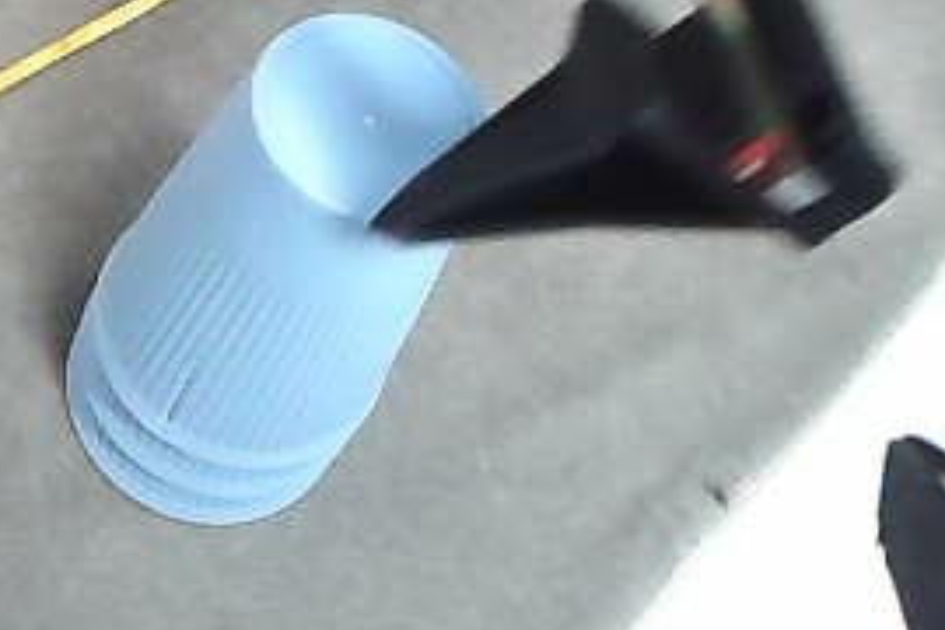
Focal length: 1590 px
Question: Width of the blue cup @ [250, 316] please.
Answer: Something like 7.2 centimetres.

